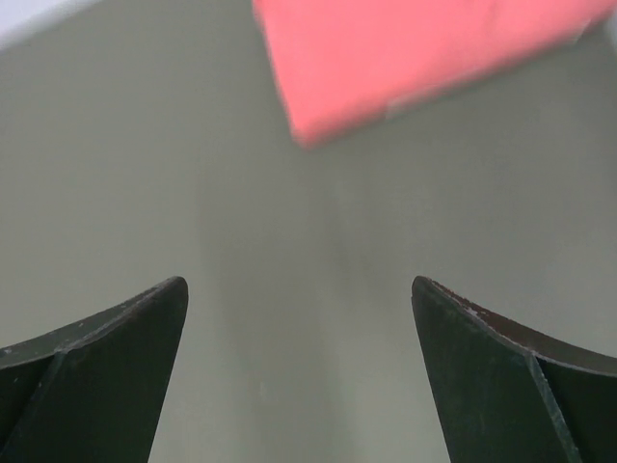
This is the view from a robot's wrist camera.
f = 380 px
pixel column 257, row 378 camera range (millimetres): 309
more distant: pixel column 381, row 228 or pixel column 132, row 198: pixel column 132, row 198
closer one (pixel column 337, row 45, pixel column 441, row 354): pixel column 441, row 354
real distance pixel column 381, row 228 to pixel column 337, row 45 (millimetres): 146
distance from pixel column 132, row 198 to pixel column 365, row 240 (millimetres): 230
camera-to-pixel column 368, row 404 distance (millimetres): 285
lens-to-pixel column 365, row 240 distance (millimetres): 303
